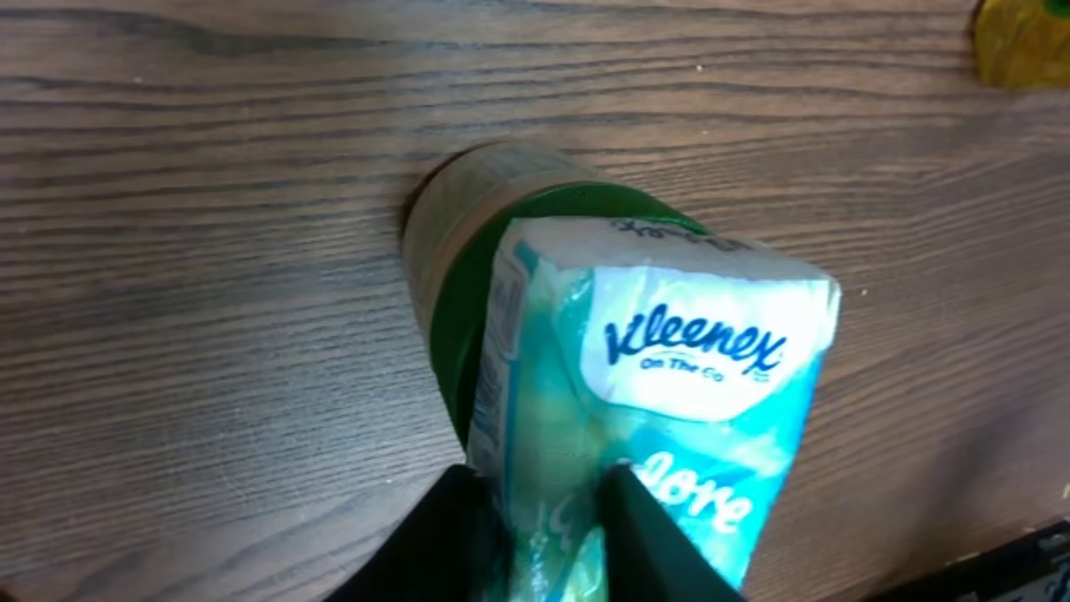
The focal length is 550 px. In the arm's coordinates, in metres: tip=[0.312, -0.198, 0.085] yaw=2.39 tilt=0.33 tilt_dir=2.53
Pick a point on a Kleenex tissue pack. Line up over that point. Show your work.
Kleenex tissue pack: pixel (662, 325)
Going straight down, the gripper lands at: (531, 494)
Gap right in the picture ~ 0.014 m
Gap up in the picture ~ 0.036 m
Picture right, in the arm's axes = (cos(yaw), sin(yaw)) = (cos(2.39), sin(2.39)) = (-0.731, 0.683)
Picture up, in the arm's axes = (-sin(yaw), cos(yaw)) = (-0.683, -0.731)
Move = gap right * picture right + gap up * picture up = 0.014 * (-0.731, 0.683) + 0.036 * (-0.683, -0.731) = (-0.035, -0.017) m
Target = tip + move = (0.312, -0.198) + (-0.035, -0.017) = (0.277, -0.215) m
Distance to move = sqrt((-0.035)**2 + (-0.017)**2) = 0.039 m
Lined up already (within 0.02 m)? 0.039 >= 0.02, so no
